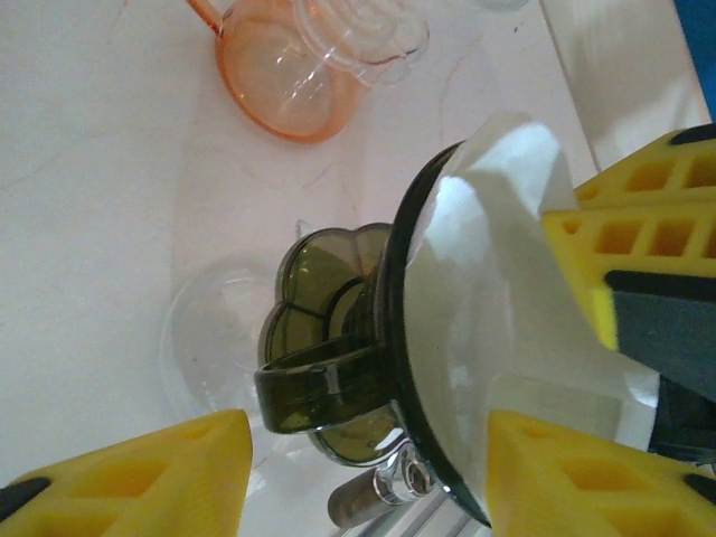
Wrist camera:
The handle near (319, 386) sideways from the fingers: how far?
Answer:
The lateral shift required before the jaws line up with the handle near (319, 386) is 1.0 centimetres left.
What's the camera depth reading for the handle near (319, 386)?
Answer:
The estimated depth of the handle near (319, 386) from the camera is 9.3 centimetres.
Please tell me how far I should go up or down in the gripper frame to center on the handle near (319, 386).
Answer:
In the gripper frame, the vertical correction needed to align with the handle near (319, 386) is 0.9 centimetres up.
